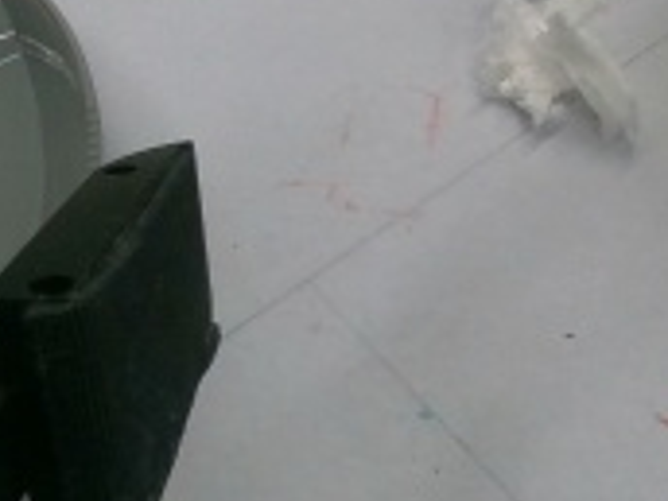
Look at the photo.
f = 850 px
Input: Checking: how far is the spot at (102, 250) from my camera right now?
Output: 0.087 m.
Input: Camera distance of the spot at (33, 184)?
Output: 0.213 m.
Input: does the camera sit more than 0.1 m from the spot at (56, 351)
(yes/no)
Output: No.
